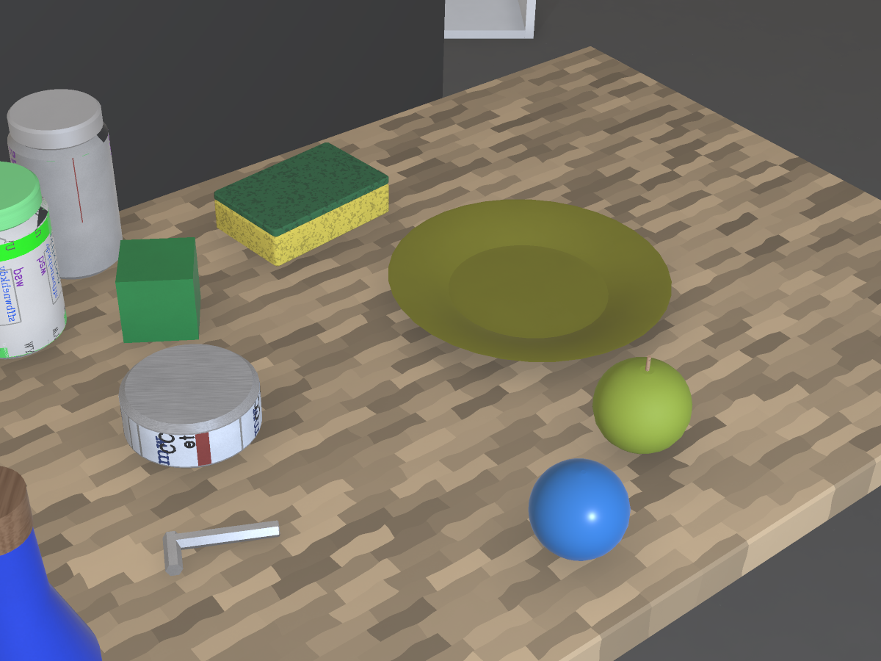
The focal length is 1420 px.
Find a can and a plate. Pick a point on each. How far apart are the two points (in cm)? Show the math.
Can: pixel (191, 405), depth ≈ 84.4 cm
Plate: pixel (529, 280), depth ≈ 101.0 cm
Offset across the image ≈ 22.7 cm
Depth offset = 101.0 − 84.4 = 16.6 cm
Total distance = √(offset across the image² + depth offset²) = √(22.7² + 16.6²) = 28.1 cm
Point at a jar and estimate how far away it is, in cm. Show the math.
Location: (70, 175)
Opposite edges: (49, 89), (81, 278)
Apparent size = √((81 − 49)² + (278 − 89)²) = 192 px
Physical size ≈ 13.2 cm
Depth = focal length × physical size ÷ apparent size = 1420 × 13.2 ÷ 192 = 97.6 cm
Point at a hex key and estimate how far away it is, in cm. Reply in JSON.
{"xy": [212, 538], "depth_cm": 79.7}
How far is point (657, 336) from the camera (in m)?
0.97
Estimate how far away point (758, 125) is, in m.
2.51
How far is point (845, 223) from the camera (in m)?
1.09
